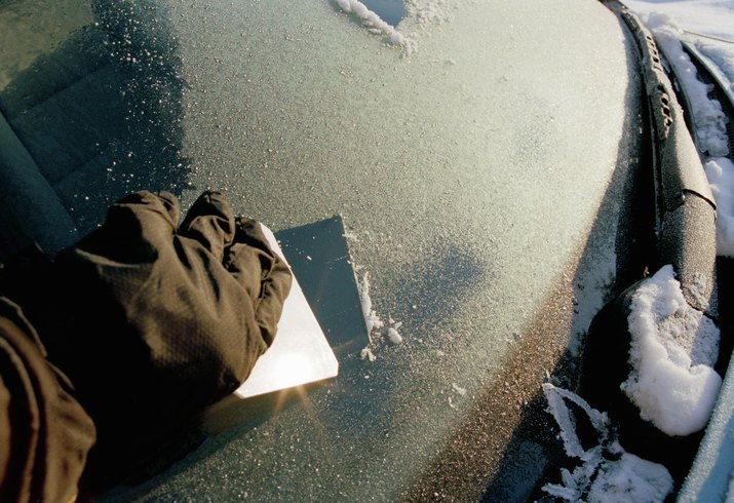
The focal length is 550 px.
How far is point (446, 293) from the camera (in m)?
0.425
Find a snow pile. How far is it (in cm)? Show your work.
Location: (670, 357)
Edges: (658, 271), (683, 433)
Span in pixels = √((683 − 658)² + (433 − 271)²) = 164 px
True span ≈ 11.9 cm
Depth = focal length × true span / span in pixels = 550 × 11.9 / 164 = 39.9 cm
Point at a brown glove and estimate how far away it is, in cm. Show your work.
Location: (160, 319)
Edges: (90, 473), (222, 196)
Span in pixels = √((222 − 90)² + (473 − 196)²) = 307 px
True span ≈ 16.5 cm
Depth = focal length × true span / span in pixels = 550 × 16.5 / 307 = 29.6 cm
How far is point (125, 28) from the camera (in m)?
0.485
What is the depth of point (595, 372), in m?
0.421
